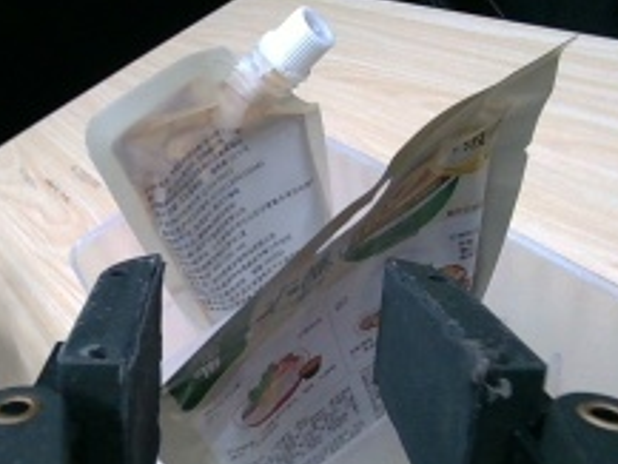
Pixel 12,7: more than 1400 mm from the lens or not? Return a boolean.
false
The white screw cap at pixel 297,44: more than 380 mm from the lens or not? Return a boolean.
false
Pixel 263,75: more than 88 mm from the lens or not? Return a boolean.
true
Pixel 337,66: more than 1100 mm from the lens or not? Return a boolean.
false
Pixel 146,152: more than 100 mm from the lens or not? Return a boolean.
true
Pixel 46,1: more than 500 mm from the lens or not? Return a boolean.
true
